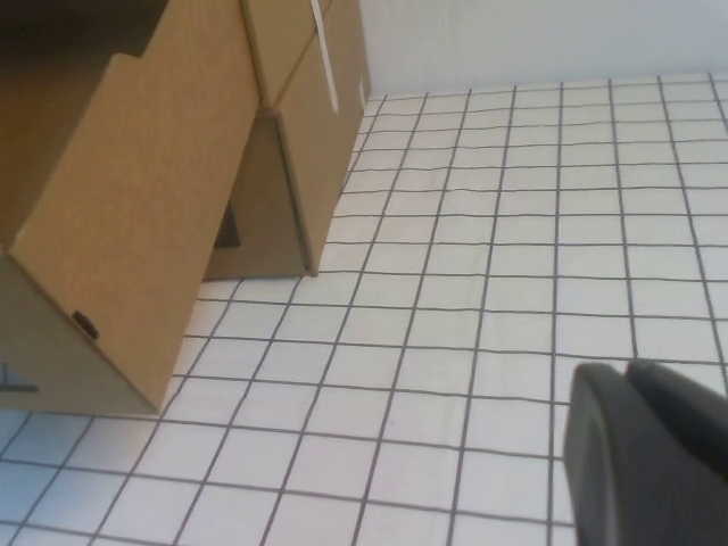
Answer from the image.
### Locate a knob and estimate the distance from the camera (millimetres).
I don't see a knob.

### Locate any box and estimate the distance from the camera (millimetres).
column 138, row 193, 300 millimetres

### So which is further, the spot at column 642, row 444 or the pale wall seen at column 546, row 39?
I'd go with the pale wall seen at column 546, row 39.

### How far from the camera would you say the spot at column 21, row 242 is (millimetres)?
It's 229 millimetres away.

